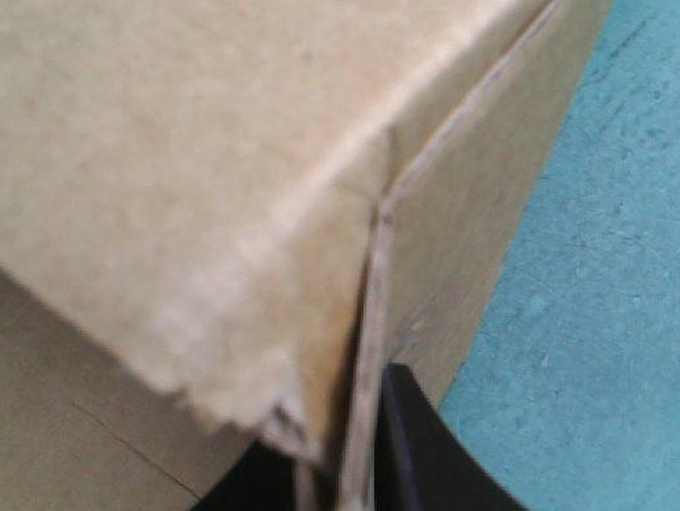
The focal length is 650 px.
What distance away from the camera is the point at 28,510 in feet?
0.68

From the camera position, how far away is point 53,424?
0.691ft

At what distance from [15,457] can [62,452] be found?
0.046 ft

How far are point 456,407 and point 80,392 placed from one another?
131mm

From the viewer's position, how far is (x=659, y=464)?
230mm

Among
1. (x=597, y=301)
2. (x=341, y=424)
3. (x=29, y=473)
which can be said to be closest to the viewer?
(x=341, y=424)

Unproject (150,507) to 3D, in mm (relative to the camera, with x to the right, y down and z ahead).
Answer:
(-64, 85, 223)

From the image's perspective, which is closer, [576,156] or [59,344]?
[59,344]

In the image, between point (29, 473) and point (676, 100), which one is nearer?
point (29, 473)

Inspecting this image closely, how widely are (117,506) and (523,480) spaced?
138 millimetres

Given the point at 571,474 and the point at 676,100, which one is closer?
the point at 571,474

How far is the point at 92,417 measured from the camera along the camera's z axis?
214 millimetres

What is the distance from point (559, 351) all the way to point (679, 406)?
0.144 ft

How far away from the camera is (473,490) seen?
7.9 centimetres

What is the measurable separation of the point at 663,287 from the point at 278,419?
0.21 meters

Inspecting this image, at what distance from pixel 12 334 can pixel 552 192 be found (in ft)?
0.68

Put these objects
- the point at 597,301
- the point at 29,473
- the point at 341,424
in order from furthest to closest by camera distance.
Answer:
the point at 597,301 > the point at 29,473 > the point at 341,424

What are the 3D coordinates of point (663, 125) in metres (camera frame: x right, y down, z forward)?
(0.137, -0.055, 0.275)

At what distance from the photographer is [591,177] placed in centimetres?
26.9

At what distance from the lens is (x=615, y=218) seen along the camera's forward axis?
0.861ft

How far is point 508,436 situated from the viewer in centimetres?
23.7

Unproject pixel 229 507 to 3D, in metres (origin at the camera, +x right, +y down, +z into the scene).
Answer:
(-0.013, 0.029, 0.075)

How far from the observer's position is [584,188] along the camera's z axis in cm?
26.8
